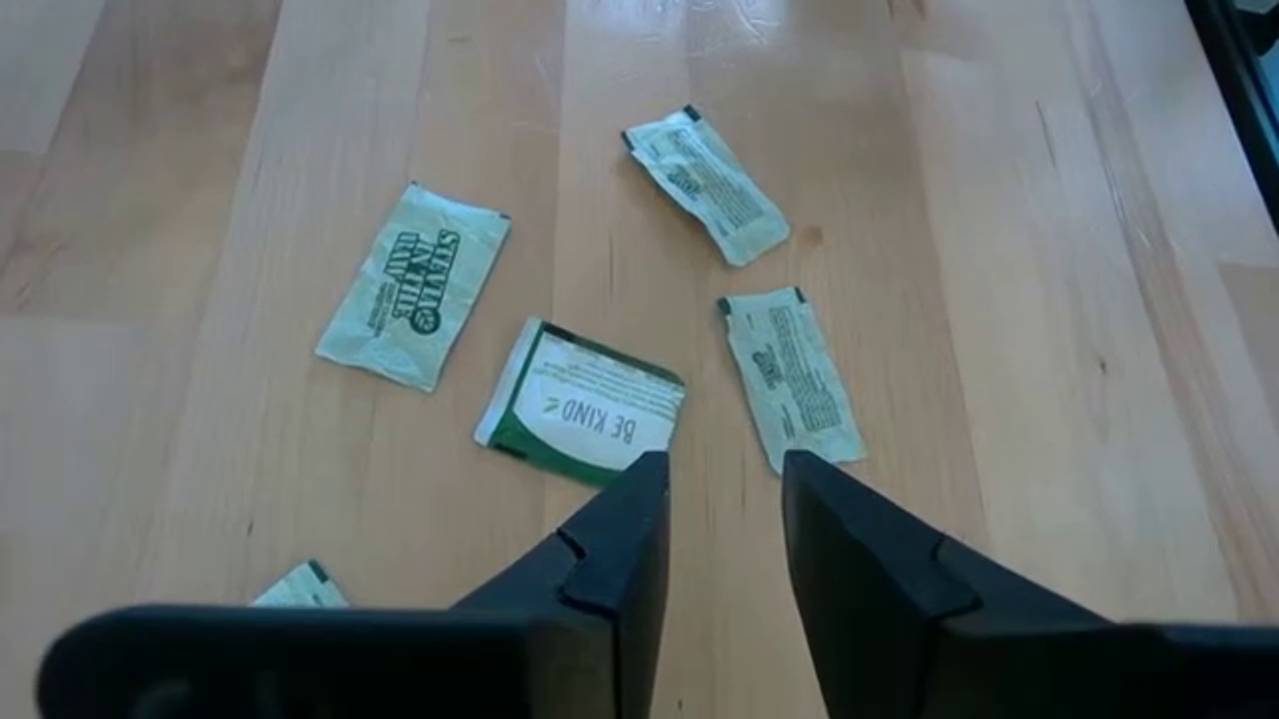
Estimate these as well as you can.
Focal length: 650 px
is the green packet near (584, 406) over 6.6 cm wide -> No.
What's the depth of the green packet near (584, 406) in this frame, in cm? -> 18.5 cm.
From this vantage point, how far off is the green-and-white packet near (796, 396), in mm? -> 203 mm.
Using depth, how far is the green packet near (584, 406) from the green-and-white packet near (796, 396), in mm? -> 67 mm.
